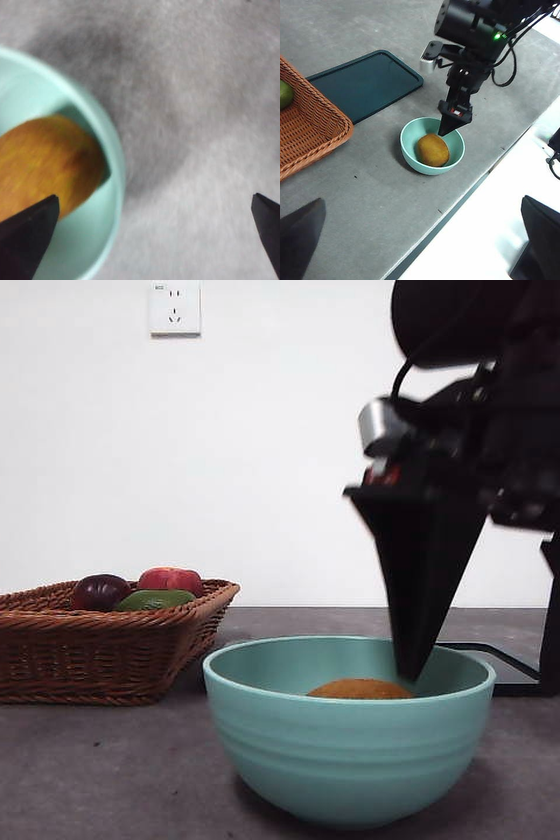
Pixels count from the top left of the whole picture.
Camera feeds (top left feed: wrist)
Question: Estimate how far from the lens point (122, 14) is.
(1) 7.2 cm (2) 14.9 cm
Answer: 2

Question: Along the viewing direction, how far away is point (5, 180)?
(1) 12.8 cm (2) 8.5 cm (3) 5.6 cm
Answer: 1

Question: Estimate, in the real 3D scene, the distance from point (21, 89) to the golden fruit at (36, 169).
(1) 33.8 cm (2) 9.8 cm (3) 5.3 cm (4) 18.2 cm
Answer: 3

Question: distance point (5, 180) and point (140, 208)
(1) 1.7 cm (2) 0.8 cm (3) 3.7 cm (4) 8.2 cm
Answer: 4

